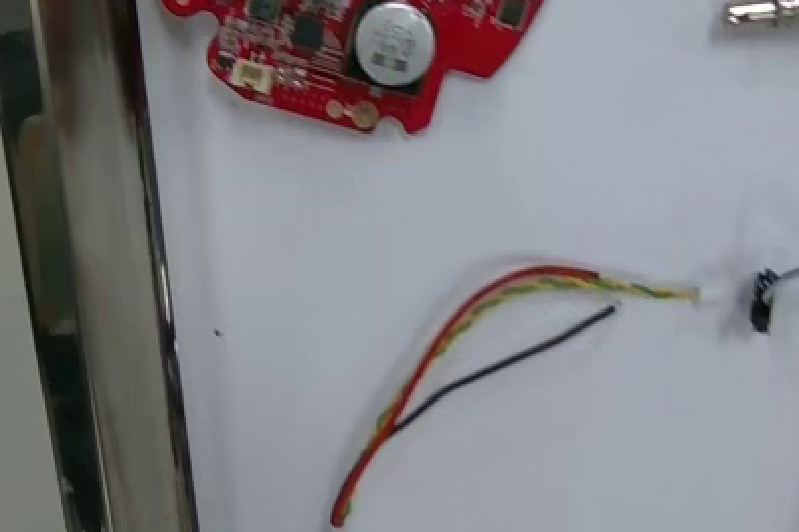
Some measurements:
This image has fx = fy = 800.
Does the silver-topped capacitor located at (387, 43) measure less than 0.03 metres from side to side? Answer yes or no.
yes

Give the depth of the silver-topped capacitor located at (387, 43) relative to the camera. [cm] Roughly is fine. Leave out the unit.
16

